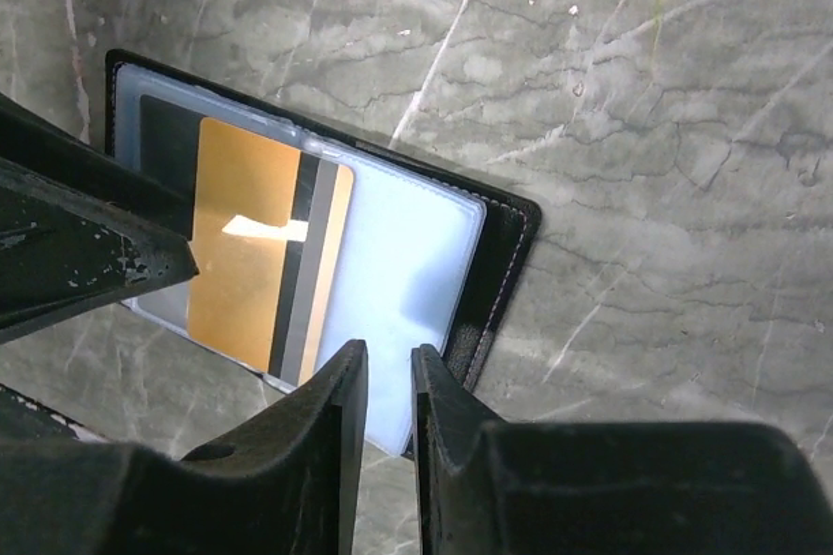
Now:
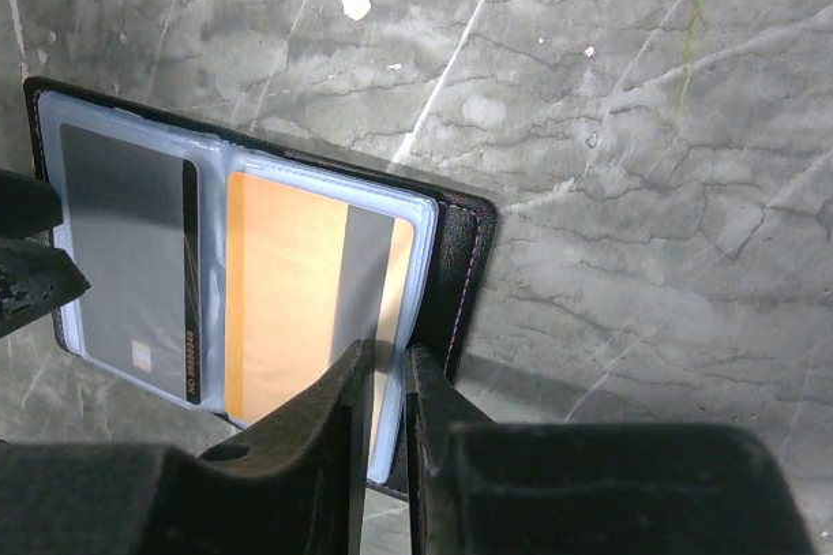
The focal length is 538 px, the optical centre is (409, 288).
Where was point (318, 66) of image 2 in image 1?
[337, 35]
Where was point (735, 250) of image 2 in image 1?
[707, 182]
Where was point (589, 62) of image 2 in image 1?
[573, 19]
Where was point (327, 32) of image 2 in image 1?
[345, 4]
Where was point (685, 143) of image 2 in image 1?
[659, 88]
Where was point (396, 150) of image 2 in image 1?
[406, 108]
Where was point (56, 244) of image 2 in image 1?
hidden
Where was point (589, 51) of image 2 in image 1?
[573, 9]
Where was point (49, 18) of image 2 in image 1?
[98, 5]
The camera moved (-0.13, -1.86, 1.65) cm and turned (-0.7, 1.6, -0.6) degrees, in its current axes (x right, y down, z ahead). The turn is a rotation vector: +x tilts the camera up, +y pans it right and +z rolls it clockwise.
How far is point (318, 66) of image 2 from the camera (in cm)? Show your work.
Same point in image 1: (337, 35)
Lens distortion: small
Corrected for the turn = (337, 35) rotated by (0.7, -1.6, 0.6) degrees = (324, 25)
Parallax in y = 25 - 66 = -41 px
Pixels from centre = 25 - 288 = -263 px
Depth = (focal length * move down - pixels from centre * move ahead) / parallax = (538 * (-1.86) - (-263) * 1.65) / (-41) = (-1000.68 - (-433.95)) / (-41) = -566.73 / (-41) = 13.8 cm
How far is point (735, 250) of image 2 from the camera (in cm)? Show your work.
Same point in image 1: (707, 182)
Lens distortion: small
Corrected for the turn = (707, 182) rotated by (0.7, -1.6, 0.6) degrees = (689, 180)
Parallax in y = 180 - 250 = -70 px
Pixels from centre = 180 - 288 = -108 px
Depth = (focal length * move down - pixels from centre * move ahead) / parallax = (538 * (-1.86) - (-108) * 1.65) / (-70) = (-1000.68 - (-178.2)) / (-70) = -822.48 / (-70) = 11.7 cm
